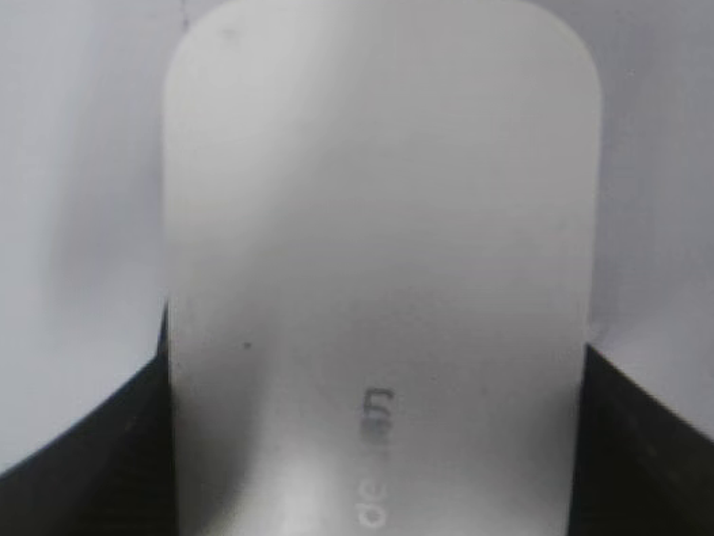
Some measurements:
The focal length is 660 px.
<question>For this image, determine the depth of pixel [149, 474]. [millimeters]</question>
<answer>about 90mm</answer>
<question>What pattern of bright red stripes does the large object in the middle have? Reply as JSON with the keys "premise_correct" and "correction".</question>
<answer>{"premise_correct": false, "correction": "The object has no red stripes; it is plain pale grey with small printed lettering."}</answer>
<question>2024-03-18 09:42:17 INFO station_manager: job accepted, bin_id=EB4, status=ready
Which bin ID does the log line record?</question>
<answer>The log line records bin ID EB4.</answer>
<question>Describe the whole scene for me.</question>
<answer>A pale grey, block-like object with rounded corners fills the middle of the view, with small printed lettering on its face. Behind it is a smooth, light surface with soft shadows and a few marks. Dark parts, likely the gripper's fingers, show in the two lower corners.</answer>
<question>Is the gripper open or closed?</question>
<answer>Open, with its fingers apart.</answer>
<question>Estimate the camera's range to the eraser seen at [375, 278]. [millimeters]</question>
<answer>about 98mm</answer>
